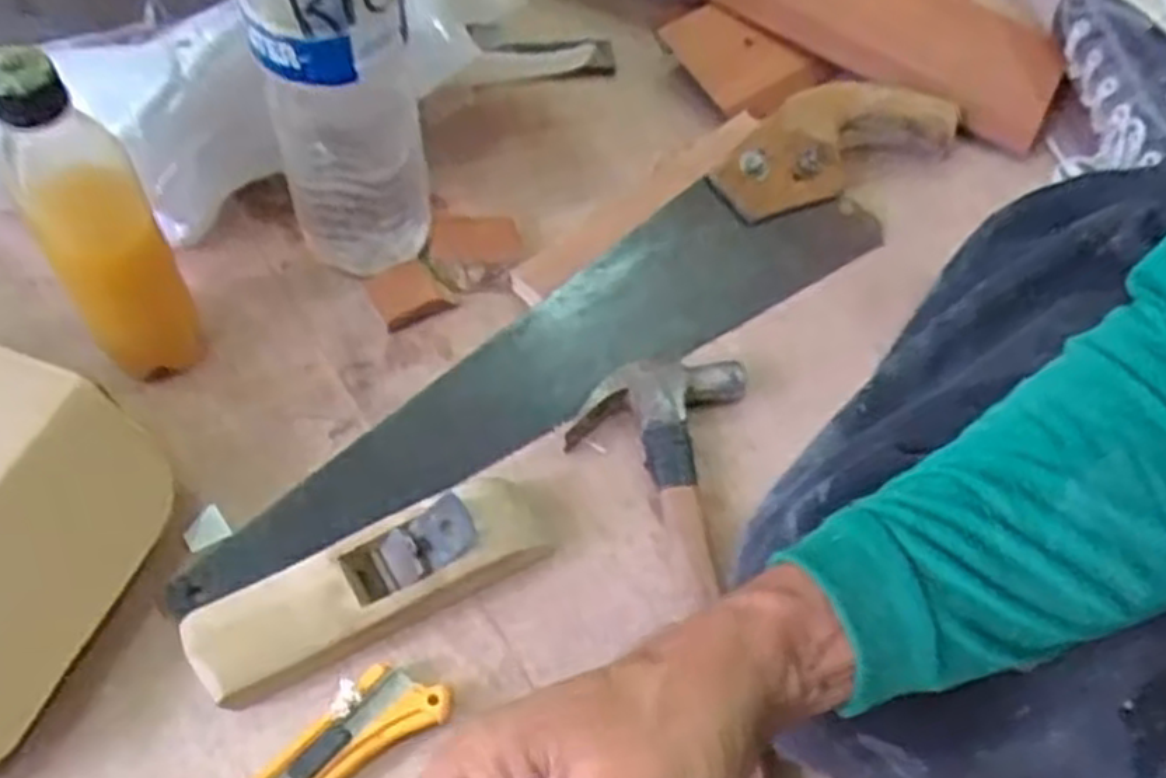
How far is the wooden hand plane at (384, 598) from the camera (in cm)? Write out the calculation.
Opposite edges: (193, 671), (543, 505)
True size ≈ 19.3 cm
Apparent size = √((543 - 193)² + (671 - 505)²) = 387 px
Focal length ≈ 1020 px
Distance from the camera = focal length × true size / apparent size = 1020 × 19.3 / 387 = 50.9 cm
